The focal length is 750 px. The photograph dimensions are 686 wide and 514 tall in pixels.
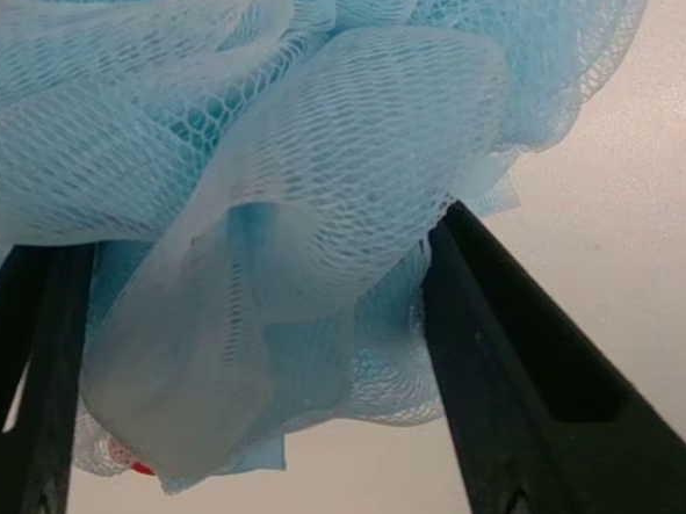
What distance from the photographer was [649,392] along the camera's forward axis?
25.9cm

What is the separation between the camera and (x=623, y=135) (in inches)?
9.05

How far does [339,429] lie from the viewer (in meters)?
0.25

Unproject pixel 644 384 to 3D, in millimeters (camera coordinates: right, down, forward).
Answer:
(92, 39, 258)

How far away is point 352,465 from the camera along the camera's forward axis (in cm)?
25.7

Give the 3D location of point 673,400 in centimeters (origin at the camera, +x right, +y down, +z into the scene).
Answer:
(10.1, 4.5, 26.1)

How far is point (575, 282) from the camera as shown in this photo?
0.24m

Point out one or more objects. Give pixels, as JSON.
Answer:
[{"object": "pouf", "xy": [199, 36]}]

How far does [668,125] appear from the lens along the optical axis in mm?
230

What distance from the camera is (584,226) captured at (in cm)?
23.8

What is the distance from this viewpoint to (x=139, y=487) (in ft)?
0.83
